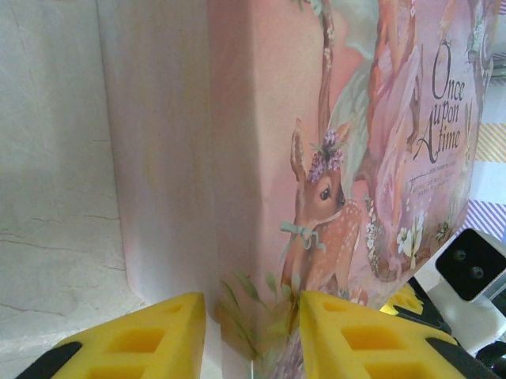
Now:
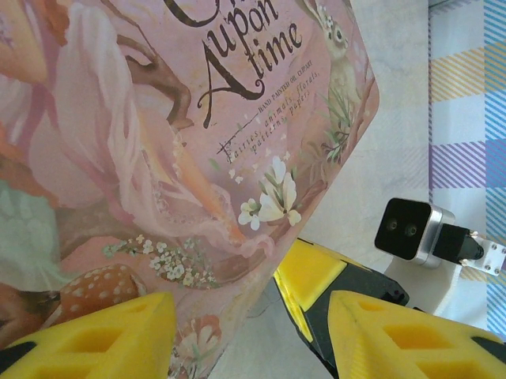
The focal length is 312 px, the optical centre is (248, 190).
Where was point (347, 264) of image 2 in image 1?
moved
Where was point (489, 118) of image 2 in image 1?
out of view
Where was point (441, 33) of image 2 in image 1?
[493, 101]
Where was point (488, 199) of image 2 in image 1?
hidden
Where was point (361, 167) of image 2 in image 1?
hidden
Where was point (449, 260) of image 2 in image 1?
moved
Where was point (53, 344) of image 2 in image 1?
on the gripper
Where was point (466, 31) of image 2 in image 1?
out of view
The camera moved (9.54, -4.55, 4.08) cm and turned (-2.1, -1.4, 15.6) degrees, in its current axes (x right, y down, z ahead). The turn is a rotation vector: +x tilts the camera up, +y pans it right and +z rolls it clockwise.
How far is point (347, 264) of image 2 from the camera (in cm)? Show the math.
Same point in image 1: it moved, so can't triangulate
Depth by eye ≈ 16.8 cm
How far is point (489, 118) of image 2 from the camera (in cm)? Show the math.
Same point in image 1: out of view, so can't triangulate
Depth by eye ≈ 56.8 cm
